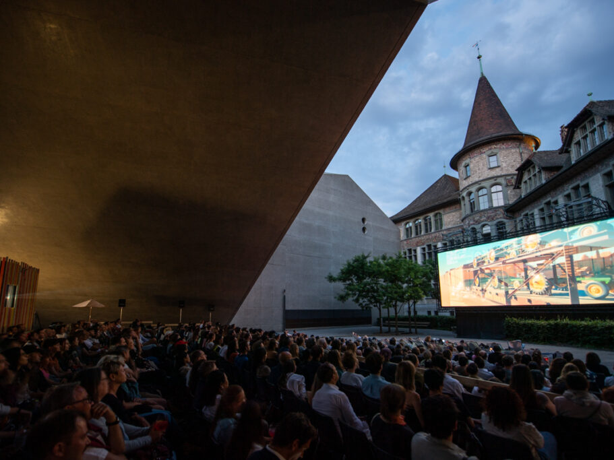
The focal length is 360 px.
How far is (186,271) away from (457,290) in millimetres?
14357

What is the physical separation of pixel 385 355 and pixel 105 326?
9.58 m

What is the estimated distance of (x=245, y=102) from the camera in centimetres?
633

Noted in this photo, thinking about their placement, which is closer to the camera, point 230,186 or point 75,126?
point 75,126

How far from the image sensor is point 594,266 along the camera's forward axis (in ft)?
45.5

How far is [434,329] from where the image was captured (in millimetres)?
26201

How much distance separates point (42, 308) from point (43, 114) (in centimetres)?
1044

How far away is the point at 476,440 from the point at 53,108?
7.52m

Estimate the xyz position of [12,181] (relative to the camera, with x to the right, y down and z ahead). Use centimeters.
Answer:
(-625, -103, 757)

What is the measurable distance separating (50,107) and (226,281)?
27.2 ft

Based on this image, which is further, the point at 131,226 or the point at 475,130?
the point at 475,130

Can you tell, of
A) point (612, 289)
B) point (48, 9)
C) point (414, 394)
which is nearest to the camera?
point (414, 394)

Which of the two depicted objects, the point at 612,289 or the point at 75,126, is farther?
the point at 612,289

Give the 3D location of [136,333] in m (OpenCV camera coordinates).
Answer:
(-3.92, 2.37, 8.24)

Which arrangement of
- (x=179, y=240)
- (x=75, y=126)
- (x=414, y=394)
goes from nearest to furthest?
1. (x=414, y=394)
2. (x=75, y=126)
3. (x=179, y=240)

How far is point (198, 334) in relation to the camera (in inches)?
356

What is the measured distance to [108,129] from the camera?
262 inches

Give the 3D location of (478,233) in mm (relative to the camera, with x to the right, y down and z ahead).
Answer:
(13293, 261, 28216)

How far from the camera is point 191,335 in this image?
30.7 feet

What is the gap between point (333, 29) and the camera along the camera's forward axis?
5096mm

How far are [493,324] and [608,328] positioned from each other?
6.33 metres

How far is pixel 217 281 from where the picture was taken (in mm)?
13187

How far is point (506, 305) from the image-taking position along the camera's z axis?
17.2 m
